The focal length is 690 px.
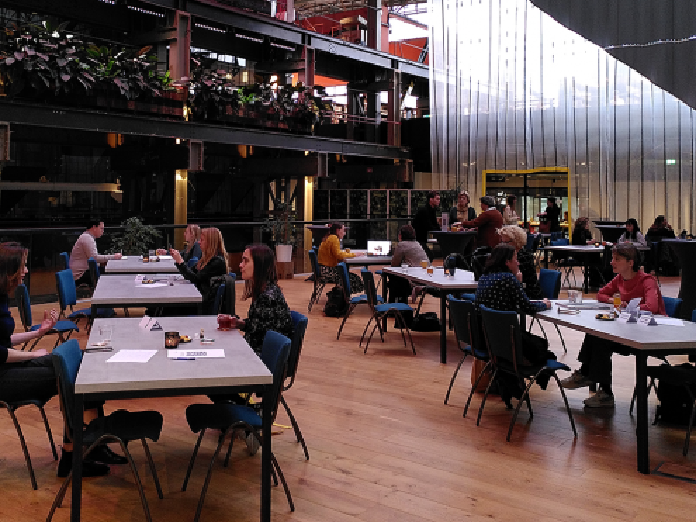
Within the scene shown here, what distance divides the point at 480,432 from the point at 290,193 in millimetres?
14297

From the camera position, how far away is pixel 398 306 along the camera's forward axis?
25.9 feet

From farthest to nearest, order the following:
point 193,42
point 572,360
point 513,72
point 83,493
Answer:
point 513,72, point 193,42, point 572,360, point 83,493

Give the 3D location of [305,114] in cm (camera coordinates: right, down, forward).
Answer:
(-99, -341, 1615)

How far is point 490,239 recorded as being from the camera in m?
9.54

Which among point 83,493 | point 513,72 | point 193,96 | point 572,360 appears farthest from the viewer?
point 513,72

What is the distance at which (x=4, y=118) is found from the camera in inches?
410

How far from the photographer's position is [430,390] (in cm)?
619

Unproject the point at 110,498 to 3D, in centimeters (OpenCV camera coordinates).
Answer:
(-129, 129, 368)

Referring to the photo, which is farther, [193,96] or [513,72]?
[513,72]

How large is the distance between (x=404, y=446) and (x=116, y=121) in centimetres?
936

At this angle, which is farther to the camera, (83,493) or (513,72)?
(513,72)

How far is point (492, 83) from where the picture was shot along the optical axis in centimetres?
2117

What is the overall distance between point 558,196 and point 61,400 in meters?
18.7

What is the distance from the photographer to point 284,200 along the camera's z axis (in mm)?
19026

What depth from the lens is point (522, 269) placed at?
7.35m

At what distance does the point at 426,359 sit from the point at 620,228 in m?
9.58

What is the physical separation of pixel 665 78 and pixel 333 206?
15.9m

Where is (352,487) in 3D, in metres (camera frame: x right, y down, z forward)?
(0.02, 1.29, 3.95)

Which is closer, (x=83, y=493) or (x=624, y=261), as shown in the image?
(x=83, y=493)

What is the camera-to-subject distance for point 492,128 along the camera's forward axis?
2121cm

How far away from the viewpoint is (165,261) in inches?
355

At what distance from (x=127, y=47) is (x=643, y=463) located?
13.6 m
